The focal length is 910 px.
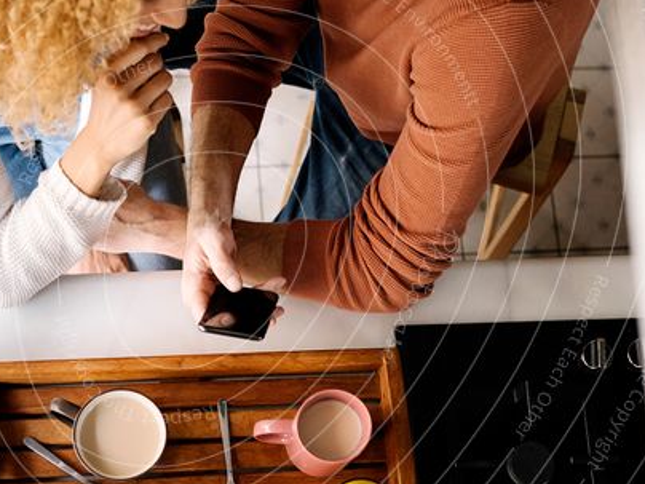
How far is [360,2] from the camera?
798 millimetres

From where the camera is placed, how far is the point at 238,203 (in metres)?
1.42

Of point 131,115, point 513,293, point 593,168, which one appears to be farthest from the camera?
point 593,168

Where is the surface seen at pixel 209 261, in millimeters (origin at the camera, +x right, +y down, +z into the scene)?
(-94, 16, 758)

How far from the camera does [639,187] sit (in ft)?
2.44

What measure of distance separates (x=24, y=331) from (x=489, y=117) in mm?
413

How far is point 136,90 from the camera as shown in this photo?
26.7 inches

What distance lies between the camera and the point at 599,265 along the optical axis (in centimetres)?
82

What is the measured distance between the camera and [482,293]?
2.64 ft

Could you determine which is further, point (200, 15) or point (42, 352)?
point (200, 15)

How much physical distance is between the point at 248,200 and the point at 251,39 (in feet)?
1.85

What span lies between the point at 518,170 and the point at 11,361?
620 millimetres

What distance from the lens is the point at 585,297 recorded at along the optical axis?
2.62ft

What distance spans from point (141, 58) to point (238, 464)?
33cm

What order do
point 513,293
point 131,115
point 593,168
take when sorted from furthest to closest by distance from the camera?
point 593,168 > point 513,293 > point 131,115

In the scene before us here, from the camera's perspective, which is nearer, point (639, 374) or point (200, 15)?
point (639, 374)

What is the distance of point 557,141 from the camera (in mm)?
1097

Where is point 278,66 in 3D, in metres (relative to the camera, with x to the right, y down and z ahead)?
(-0.04, -0.17, 0.90)

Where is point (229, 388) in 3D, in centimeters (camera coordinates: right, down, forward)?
(-8, 12, 75)

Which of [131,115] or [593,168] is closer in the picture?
[131,115]

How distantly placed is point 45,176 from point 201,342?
191 mm

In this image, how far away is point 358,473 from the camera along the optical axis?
0.74m

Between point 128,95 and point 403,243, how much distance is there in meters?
0.25
